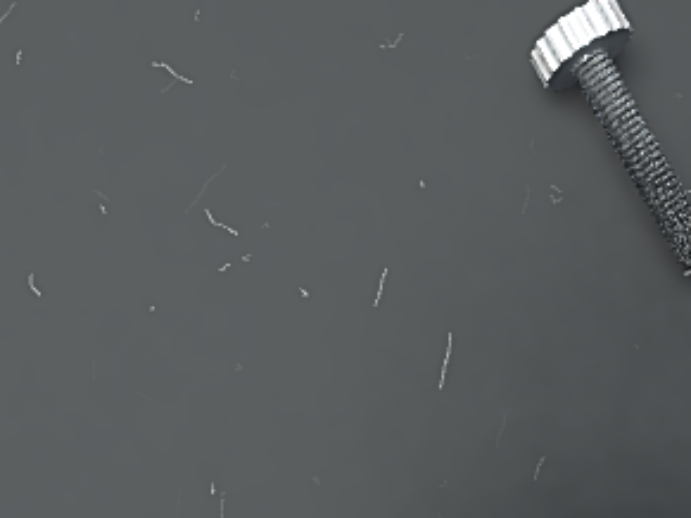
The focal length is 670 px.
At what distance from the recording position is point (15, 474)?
14.4 cm

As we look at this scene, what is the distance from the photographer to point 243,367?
0.464 ft

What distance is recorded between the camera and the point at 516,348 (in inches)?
5.26

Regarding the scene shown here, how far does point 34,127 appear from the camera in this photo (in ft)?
0.522

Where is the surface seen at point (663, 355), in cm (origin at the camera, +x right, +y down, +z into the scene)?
(6.6, 2.0, 12.9)

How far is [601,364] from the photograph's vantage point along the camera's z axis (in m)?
0.130

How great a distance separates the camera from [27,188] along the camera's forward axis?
0.157 meters

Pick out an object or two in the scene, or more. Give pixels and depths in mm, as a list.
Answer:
- bolt (625,127): 128 mm

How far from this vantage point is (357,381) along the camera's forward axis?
137 millimetres

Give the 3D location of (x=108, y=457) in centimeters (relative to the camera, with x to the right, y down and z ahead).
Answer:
(-4.9, 4.3, 14.2)

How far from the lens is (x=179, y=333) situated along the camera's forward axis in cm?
14.5
